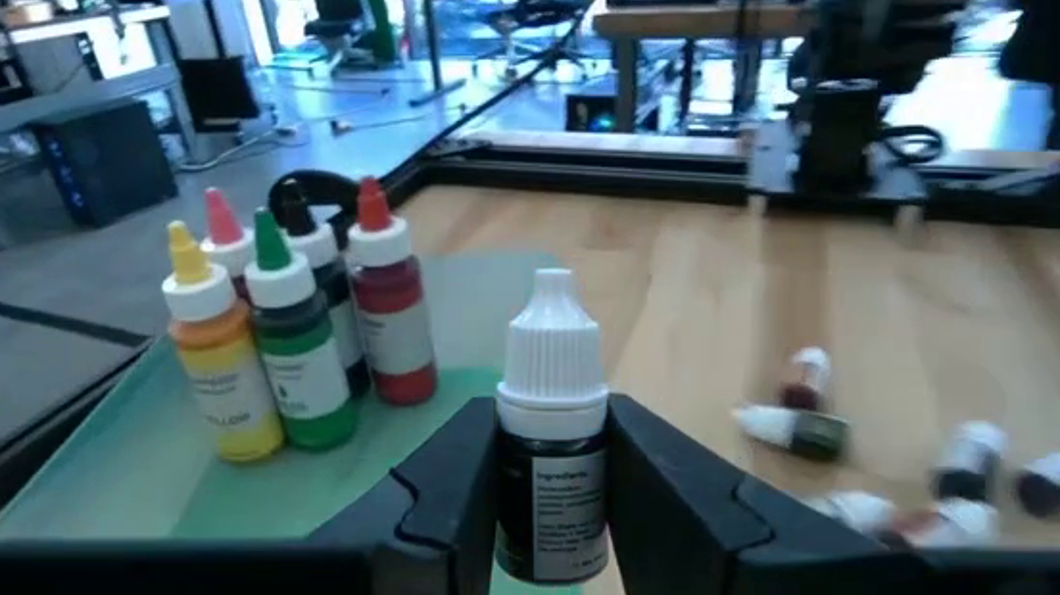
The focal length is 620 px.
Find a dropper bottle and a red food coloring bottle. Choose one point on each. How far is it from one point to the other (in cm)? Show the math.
Dropper bottle: pixel (552, 388), depth ≈ 9.3 cm
Red food coloring bottle: pixel (388, 290), depth ≈ 29.6 cm
Gap across the image ≈ 6.4 cm
Depth gap = 29.6 − 9.3 = 20.3 cm
Straight-line distance = √(gap across the image² + depth gap²) = √(6.4² + 20.3²) = 21.3 cm
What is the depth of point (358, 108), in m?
4.132
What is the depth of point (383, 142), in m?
3.513
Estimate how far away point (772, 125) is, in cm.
61.7
